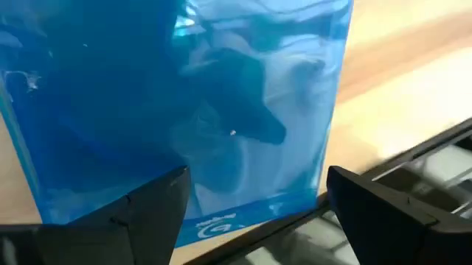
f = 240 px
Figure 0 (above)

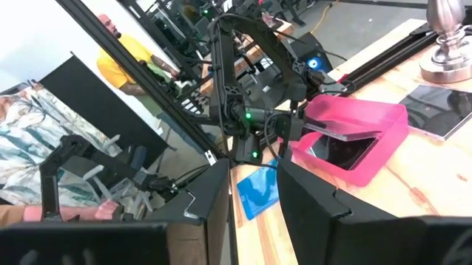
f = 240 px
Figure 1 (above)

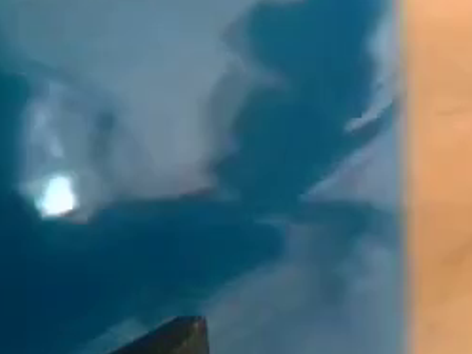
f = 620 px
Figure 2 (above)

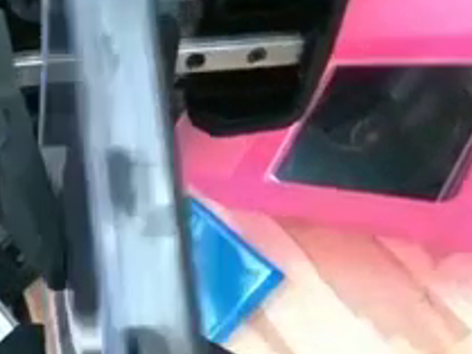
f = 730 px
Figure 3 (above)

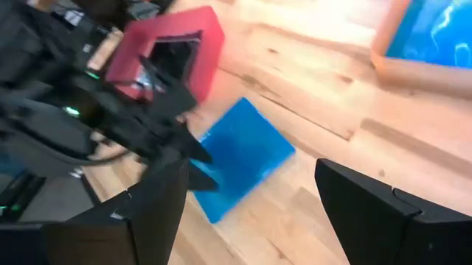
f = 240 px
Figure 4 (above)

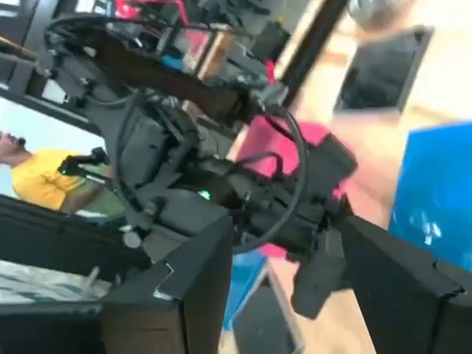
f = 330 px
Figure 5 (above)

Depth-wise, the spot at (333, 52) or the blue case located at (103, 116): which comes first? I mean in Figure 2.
the blue case located at (103, 116)
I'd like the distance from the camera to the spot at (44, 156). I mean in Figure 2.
roughly 13.2 centimetres
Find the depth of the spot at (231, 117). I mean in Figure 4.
roughly 43.0 centimetres
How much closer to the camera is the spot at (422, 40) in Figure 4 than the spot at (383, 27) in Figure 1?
211.4 centimetres
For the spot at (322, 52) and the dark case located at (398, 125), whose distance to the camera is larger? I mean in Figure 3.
the dark case located at (398, 125)
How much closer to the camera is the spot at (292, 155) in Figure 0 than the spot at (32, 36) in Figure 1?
259.2 centimetres
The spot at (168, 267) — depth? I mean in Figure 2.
roughly 14.3 centimetres
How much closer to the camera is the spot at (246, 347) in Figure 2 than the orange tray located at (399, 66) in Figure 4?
13.7 centimetres
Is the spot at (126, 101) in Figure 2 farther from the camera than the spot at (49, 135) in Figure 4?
no
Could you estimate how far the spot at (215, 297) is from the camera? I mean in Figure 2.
roughly 14.8 centimetres
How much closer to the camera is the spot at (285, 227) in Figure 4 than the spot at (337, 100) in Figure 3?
26.0 centimetres
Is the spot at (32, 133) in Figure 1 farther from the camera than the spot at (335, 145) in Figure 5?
yes
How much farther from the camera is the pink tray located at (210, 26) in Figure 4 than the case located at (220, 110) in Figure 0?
36.0 centimetres
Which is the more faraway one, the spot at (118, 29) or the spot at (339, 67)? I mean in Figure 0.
the spot at (339, 67)
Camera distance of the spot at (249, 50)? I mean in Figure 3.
roughly 24.0 centimetres
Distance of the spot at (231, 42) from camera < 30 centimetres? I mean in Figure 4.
no
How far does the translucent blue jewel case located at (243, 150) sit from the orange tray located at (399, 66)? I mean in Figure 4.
roughly 24.2 centimetres
